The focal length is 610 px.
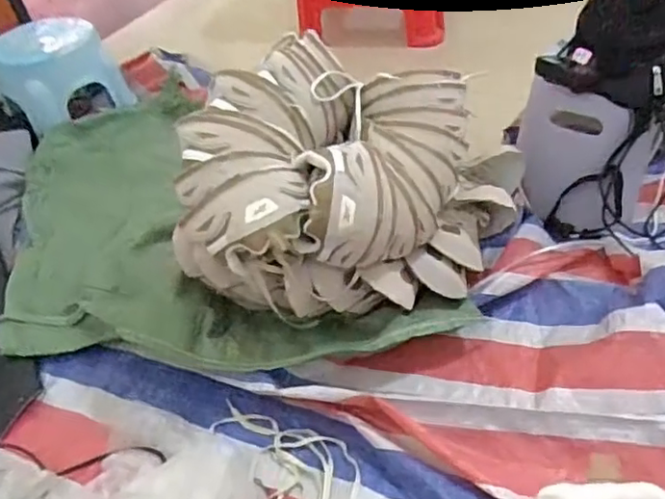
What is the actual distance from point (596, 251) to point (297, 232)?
0.50 meters

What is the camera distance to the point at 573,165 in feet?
3.20

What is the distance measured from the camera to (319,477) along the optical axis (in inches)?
30.12

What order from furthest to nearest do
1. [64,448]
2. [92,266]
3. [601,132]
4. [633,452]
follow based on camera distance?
[92,266]
[601,132]
[64,448]
[633,452]

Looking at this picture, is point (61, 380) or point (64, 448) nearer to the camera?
point (64, 448)

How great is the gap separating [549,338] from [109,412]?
0.62 metres

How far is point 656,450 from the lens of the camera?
715mm

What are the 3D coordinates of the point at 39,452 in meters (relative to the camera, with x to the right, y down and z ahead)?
(-0.380, 0.264, 0.822)

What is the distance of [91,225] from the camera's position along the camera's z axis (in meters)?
1.15

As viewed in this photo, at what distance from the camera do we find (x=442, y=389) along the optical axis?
2.738 ft

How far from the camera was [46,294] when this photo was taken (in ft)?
3.41

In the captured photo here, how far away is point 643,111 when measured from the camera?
876 millimetres

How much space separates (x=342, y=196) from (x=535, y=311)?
0.38m

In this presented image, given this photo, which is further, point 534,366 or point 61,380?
point 61,380

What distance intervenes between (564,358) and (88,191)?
90.7 centimetres

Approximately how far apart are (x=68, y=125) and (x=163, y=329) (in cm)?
71.1

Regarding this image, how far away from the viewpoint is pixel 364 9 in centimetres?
155.5

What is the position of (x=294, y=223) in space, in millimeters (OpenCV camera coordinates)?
(-44, -31, 717)

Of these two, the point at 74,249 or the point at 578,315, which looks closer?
the point at 578,315

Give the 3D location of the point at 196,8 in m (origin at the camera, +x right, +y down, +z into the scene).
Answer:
(-0.465, -0.829, 2.139)

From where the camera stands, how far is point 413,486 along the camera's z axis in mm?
727

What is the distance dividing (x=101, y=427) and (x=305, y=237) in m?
0.39

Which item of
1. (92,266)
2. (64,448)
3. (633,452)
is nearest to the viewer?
(633,452)
